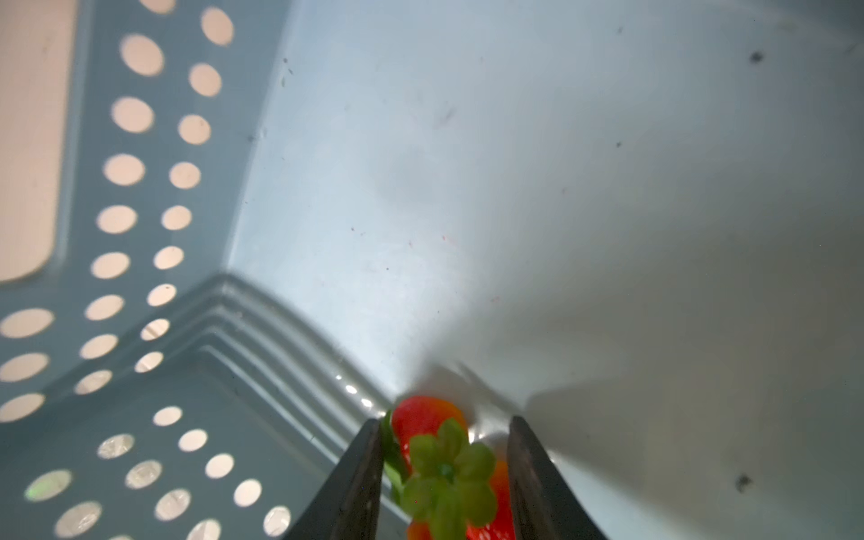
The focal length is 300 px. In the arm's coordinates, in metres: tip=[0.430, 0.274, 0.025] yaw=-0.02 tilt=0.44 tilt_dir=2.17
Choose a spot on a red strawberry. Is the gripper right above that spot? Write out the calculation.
Red strawberry: pixel (421, 413)
Going straight down, the gripper lands at: (436, 439)
Gap right in the picture ≈ -0.005 m
Gap up in the picture ≈ 0.007 m
Picture right, in the arm's axes = (cos(yaw), sin(yaw)) = (cos(-0.02), sin(-0.02)) = (1.000, -0.020)
Picture up, in the arm's axes = (-sin(yaw), cos(yaw)) = (0.020, 1.000)
Move = gap right × picture right + gap up × picture up = -0.005 × (1.000, -0.020) + 0.007 × (0.020, 1.000) = (-0.005, 0.007) m
Goal = tip + move = (0.430, 0.274) + (-0.005, 0.007) = (0.425, 0.281) m
Length of the move = √((-0.005)² + 0.007²) = 0.009 m
Lined up (within 0.02 m)? 0.009 < 0.02, so yes
